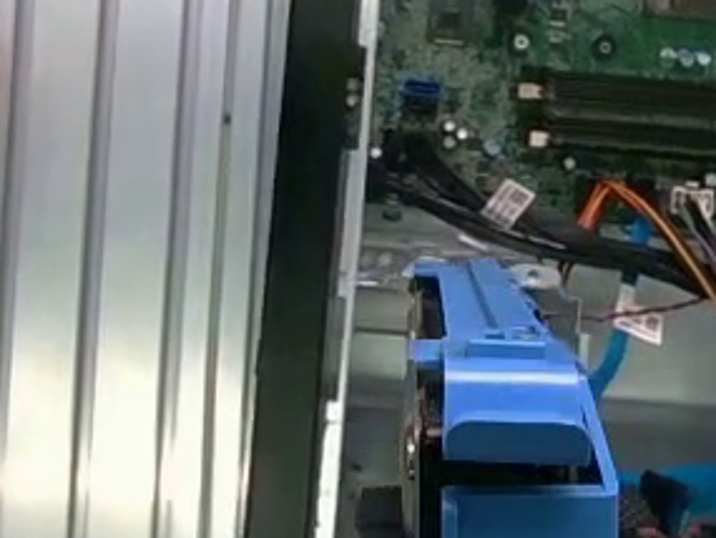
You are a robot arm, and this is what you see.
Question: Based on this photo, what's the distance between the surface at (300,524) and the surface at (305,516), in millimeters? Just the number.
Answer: 3

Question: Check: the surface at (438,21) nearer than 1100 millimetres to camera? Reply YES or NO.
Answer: YES

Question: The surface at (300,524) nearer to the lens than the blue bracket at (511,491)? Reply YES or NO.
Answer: NO

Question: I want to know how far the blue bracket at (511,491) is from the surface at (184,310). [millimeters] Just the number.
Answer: 375

